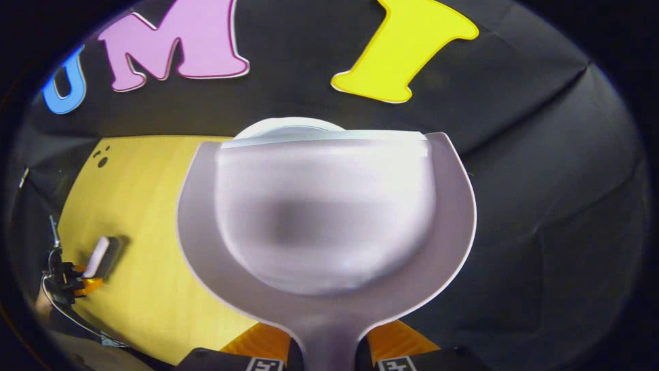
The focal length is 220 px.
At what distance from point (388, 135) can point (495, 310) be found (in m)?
0.754

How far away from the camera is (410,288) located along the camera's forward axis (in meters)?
0.120

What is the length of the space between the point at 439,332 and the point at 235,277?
91.3 centimetres

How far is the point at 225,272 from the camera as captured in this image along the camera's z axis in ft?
0.412

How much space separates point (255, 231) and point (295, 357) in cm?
11.4

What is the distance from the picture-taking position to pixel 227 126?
490 millimetres

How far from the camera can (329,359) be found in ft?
0.246

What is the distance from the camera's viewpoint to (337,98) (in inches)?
15.80

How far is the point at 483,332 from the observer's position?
43.6 cm

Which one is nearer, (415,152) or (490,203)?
(415,152)

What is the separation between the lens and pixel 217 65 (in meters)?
0.292

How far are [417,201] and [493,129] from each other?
0.476 m

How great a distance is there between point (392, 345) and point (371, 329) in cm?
2.0

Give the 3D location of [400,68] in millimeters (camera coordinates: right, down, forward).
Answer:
(119, -232, 309)

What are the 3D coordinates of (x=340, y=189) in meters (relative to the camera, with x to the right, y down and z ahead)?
(0.008, 0.004, 0.171)

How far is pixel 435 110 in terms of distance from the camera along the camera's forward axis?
0.411 m

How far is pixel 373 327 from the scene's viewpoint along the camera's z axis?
0.306ft

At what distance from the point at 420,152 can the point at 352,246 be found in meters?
0.105

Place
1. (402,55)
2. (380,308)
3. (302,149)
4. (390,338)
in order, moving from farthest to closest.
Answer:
(402,55)
(302,149)
(380,308)
(390,338)

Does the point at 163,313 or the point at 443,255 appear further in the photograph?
the point at 163,313

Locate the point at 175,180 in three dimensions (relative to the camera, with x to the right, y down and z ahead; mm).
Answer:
(-386, -29, 449)

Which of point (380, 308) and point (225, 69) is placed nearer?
point (380, 308)

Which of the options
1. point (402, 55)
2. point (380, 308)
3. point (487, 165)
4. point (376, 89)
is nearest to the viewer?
point (380, 308)
